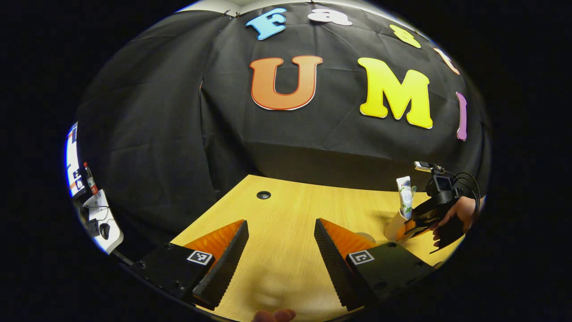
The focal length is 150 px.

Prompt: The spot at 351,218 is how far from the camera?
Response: The depth is 348 mm.

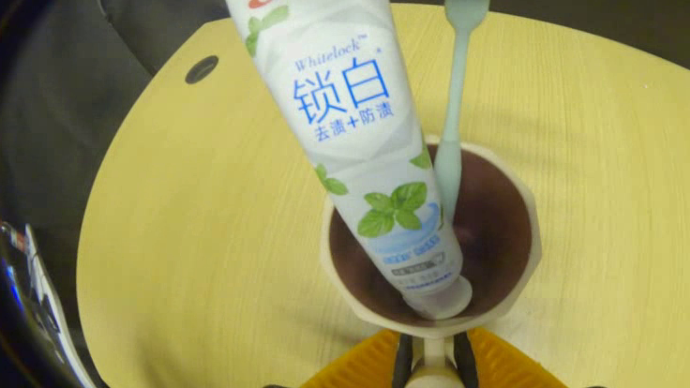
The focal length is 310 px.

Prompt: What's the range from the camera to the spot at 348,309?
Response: About 174 mm from the camera.

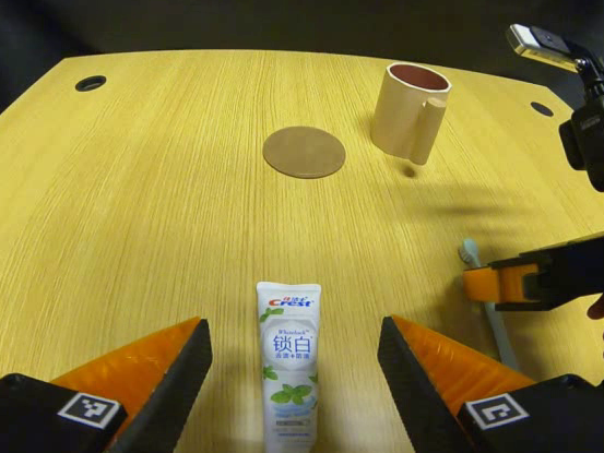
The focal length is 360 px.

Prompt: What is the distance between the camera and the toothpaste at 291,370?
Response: About 184 mm.

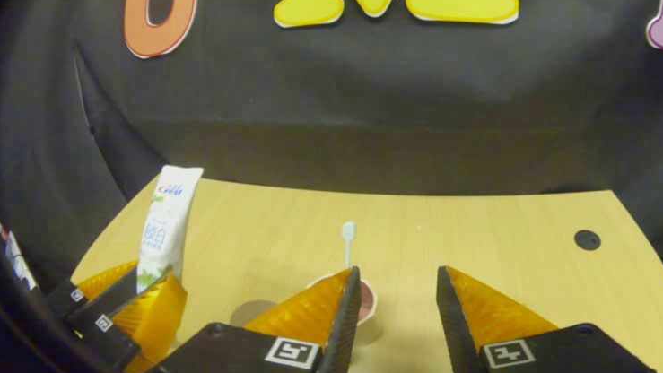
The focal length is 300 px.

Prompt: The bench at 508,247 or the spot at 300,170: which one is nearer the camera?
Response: The bench at 508,247, I think.

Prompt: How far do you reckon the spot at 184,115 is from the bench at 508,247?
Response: They're about 631 mm apart.

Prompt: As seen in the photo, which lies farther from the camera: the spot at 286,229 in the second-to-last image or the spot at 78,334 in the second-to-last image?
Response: The spot at 286,229 in the second-to-last image lies farther out.

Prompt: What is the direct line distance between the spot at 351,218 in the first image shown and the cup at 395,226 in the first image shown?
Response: Approximately 139 mm.

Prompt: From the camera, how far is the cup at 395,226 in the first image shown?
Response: Depth: 237 mm.

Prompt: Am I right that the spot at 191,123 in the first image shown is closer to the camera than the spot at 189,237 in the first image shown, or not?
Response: Nope.

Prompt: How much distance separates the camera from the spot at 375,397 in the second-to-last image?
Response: It's 199 mm away.

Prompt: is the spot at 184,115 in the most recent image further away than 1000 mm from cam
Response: Nope.

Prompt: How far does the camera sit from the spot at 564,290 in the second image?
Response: It's 140 mm away.

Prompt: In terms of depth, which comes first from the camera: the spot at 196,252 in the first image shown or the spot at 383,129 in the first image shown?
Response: That's the spot at 196,252 in the first image shown.

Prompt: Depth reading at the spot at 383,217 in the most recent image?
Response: Somewhere near 476 mm.

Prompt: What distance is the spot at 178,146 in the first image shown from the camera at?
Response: 430 mm, roughly.

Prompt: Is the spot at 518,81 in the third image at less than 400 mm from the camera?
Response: Nope.

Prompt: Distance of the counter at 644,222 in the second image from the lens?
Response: Roughly 136 mm.

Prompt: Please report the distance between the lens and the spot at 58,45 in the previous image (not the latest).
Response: The camera is 430 mm from the spot at 58,45 in the previous image (not the latest).

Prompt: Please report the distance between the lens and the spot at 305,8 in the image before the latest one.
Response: I'd say 443 mm.

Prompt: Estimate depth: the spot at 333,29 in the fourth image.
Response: The camera is 349 mm from the spot at 333,29 in the fourth image.

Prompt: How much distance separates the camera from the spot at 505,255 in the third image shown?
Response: Somewhere near 280 mm.

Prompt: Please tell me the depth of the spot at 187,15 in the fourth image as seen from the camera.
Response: 397 mm, roughly.

